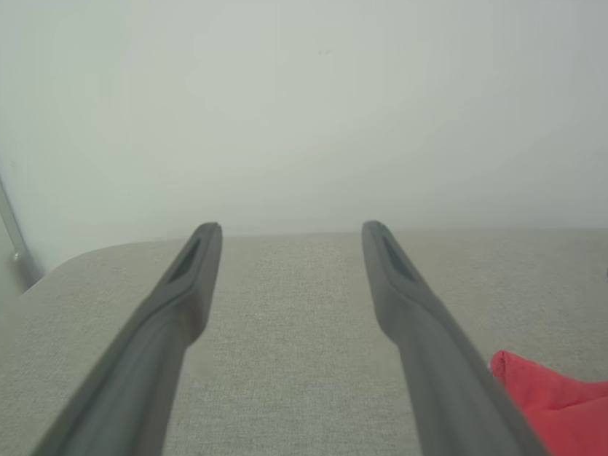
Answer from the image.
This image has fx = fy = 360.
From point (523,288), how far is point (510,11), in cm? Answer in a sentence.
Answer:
The 3D distance between point (523,288) and point (510,11) comes to 47.9 cm.
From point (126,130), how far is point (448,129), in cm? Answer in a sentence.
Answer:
The 3D distance between point (126,130) and point (448,129) comes to 60.7 cm.
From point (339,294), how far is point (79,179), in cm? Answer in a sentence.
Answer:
The 3D distance between point (339,294) and point (79,179) comes to 62.1 cm.
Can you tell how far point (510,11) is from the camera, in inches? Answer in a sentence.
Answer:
The depth of point (510,11) is 22.2 in.
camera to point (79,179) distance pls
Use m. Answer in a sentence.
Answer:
Seen from the camera, point (79,179) lies at a depth of 0.717 m.
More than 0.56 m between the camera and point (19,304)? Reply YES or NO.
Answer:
NO
